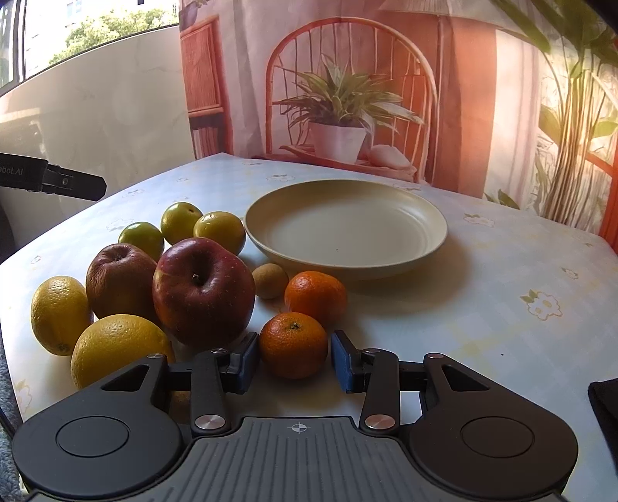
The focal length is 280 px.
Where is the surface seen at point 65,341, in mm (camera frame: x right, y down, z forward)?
(-159, 49, 150)

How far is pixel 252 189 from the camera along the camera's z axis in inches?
17.07

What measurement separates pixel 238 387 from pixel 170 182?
522 mm

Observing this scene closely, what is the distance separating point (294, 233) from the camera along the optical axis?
0.294 m

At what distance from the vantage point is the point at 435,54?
14.92 inches

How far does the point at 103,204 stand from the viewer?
1.484 ft

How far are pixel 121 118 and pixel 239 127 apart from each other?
0.554m

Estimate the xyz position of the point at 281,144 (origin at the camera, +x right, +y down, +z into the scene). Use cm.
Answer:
(-3.5, -32.3, 69.3)

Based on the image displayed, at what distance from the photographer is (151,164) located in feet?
3.285

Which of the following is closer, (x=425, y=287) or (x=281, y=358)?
(x=281, y=358)

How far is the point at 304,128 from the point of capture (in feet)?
2.065

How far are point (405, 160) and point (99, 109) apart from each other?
1.071 metres

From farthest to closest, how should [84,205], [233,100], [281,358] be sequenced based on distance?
[84,205] > [233,100] > [281,358]

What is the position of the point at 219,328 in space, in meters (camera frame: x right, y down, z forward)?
(-0.035, 0.027, 0.131)

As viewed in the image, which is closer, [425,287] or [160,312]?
[160,312]

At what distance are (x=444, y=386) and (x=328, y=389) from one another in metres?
0.093

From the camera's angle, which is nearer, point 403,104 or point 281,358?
point 281,358

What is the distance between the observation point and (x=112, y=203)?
449 mm

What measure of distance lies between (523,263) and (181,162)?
3.781ft

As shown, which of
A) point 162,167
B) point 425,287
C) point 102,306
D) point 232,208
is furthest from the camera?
point 162,167

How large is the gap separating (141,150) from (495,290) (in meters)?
1.183

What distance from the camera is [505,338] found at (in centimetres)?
16.4

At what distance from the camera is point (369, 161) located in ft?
1.898
